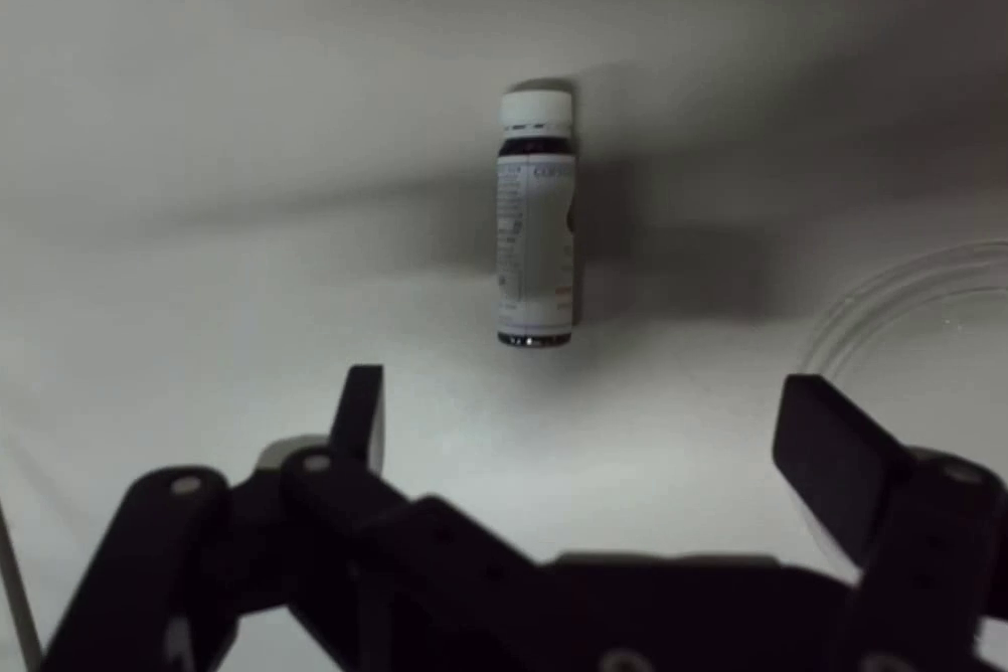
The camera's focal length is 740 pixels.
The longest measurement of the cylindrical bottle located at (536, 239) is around 9 centimeters.
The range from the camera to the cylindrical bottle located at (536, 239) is 24 centimeters.
